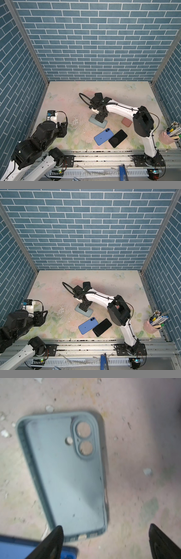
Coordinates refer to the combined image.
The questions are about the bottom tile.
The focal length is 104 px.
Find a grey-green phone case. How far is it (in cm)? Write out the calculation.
Location: (69, 476)
Edges: (54, 413), (81, 537)
Size in the image = √((81 - 54)² + (537 - 413)²) = 127 px
Actual size ≈ 15.8 cm
Distance = focal length · actual size / size in the image = 104 · 15.8 / 127 = 12.9 cm
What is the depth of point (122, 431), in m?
0.118
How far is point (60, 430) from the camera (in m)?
0.106
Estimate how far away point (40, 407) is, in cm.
9.7
